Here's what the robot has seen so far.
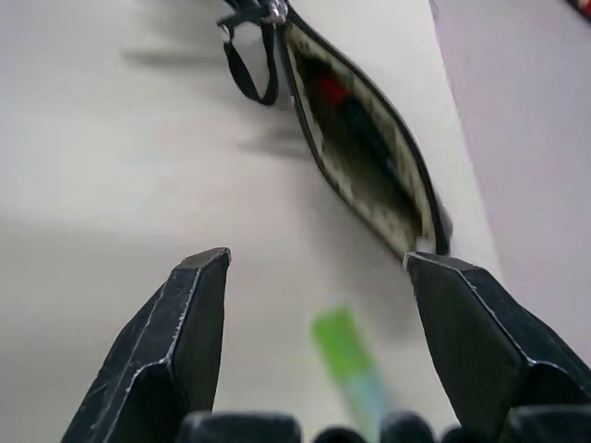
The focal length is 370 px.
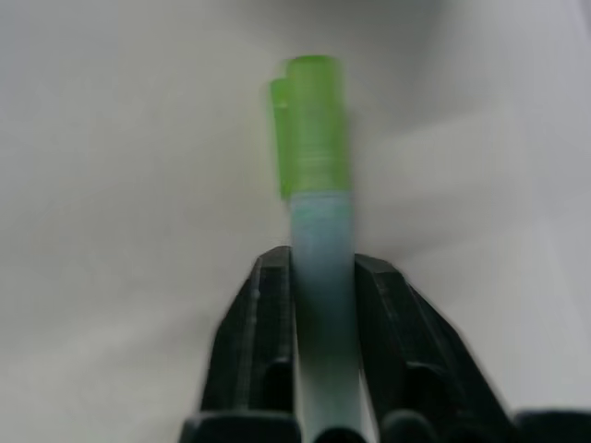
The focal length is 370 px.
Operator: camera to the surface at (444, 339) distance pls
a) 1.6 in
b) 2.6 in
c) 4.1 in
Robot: b
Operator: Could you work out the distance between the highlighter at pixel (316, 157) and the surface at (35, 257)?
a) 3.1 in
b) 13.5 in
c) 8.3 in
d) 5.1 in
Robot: a
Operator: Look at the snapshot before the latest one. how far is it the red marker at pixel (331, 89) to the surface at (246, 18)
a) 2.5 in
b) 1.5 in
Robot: a
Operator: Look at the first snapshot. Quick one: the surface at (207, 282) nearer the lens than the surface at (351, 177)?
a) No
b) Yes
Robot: b
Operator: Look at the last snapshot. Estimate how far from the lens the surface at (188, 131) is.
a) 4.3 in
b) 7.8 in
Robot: a
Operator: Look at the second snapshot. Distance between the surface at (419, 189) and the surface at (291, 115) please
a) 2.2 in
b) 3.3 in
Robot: a
